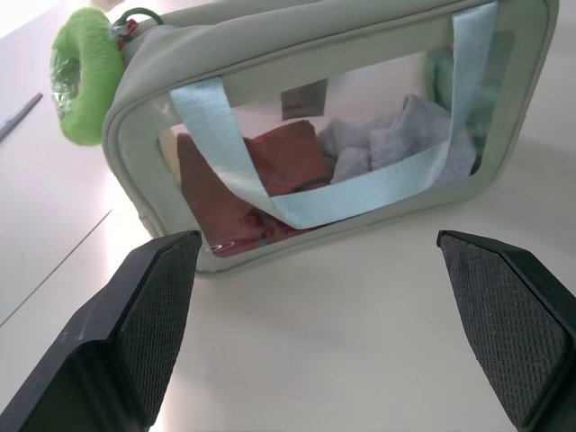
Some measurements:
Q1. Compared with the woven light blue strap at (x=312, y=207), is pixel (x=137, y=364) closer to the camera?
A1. yes

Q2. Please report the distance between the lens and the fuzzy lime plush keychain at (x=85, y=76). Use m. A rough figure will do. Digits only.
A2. 0.18

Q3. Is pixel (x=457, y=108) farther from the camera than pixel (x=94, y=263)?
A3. no

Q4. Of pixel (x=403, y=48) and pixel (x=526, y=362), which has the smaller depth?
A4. pixel (x=526, y=362)

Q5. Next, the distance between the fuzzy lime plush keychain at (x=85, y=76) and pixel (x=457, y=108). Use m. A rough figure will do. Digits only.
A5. 0.20

